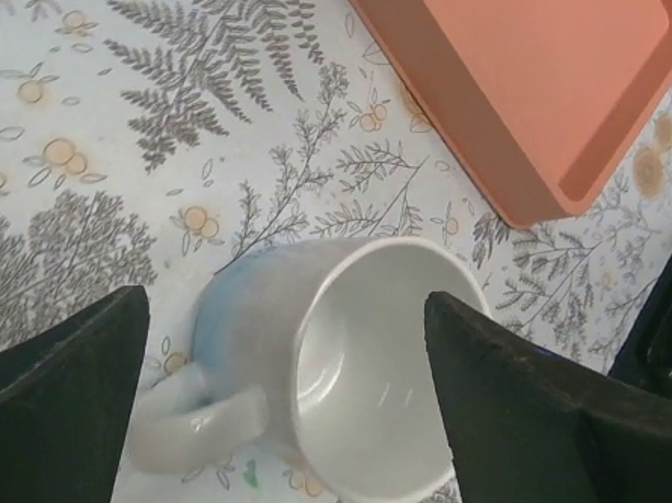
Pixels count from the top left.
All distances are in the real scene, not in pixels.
Operator: Length of the straight line joining the spot at (428,120) and the spot at (520,24)? Round it.
Robot: 9 cm
Operator: ok so the spot at (423,402) and the spot at (428,120), which one is further away from the camera in this shot
Robot: The spot at (428,120)
Operator: As seen in the photo, which lies farther from the camera: the spot at (520,24) or the spot at (272,260)?
Robot: The spot at (520,24)
Operator: depth from camera for the spot at (11,147)
Round it.
Robot: 21 cm
Operator: Please give distance of the spot at (423,402) from the spot at (120,372). Round it.
Robot: 13 cm
Operator: Report the depth value at the spot at (120,372). Round it.
Robot: 13 cm
Operator: What distance separates the spot at (515,491) from the camera? Round it.
Robot: 9 cm
